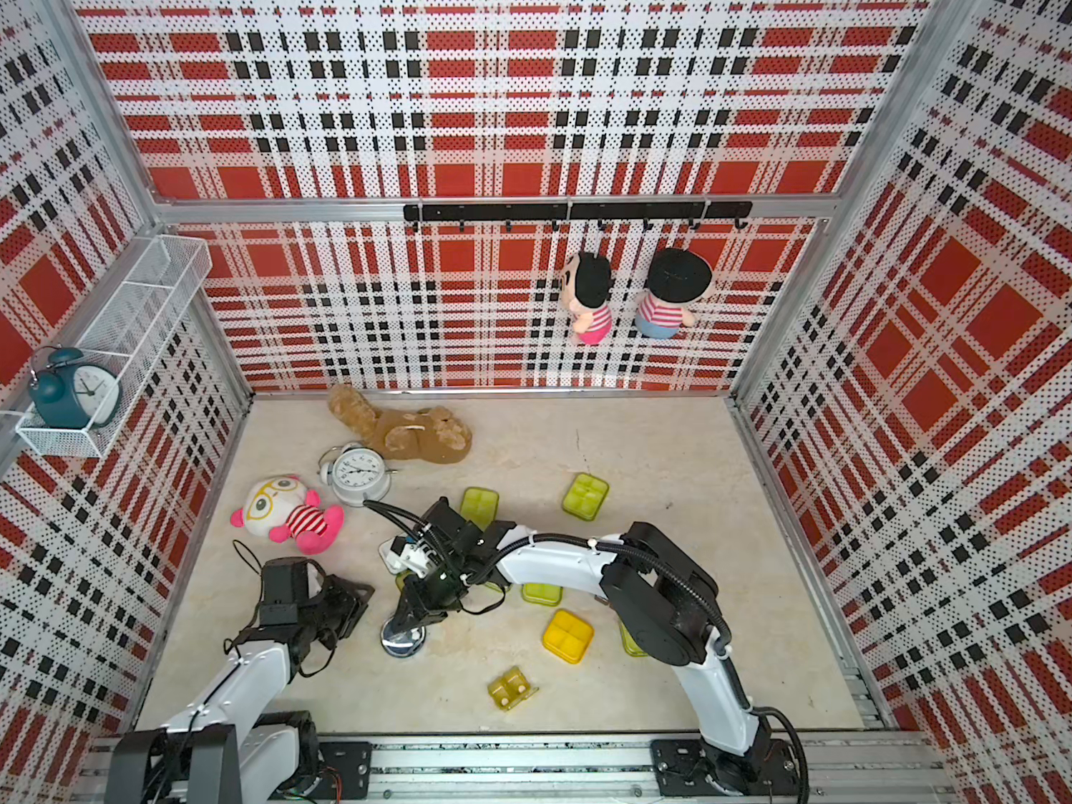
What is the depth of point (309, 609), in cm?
75.6
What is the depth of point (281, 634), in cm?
65.1
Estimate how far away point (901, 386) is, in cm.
81.4
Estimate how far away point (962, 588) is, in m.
0.719
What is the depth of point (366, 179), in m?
0.889
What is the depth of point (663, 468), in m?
1.108
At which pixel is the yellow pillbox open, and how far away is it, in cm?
(567, 637), 86.5 cm
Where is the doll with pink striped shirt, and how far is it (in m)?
(587, 289), 0.973 m
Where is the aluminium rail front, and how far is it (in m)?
(918, 767), 0.762 m
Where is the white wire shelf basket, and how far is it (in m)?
(94, 395), 0.663 m
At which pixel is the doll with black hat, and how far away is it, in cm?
(677, 278), 94.6 cm
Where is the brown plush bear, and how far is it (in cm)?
(431, 434), 103.5 cm
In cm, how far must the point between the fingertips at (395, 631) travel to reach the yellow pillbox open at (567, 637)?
28.3
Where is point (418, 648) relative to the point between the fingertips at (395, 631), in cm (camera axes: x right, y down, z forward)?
3.6, 3.2, 1.0
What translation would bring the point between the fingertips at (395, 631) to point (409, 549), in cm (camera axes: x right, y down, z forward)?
2.2, -13.1, 0.6
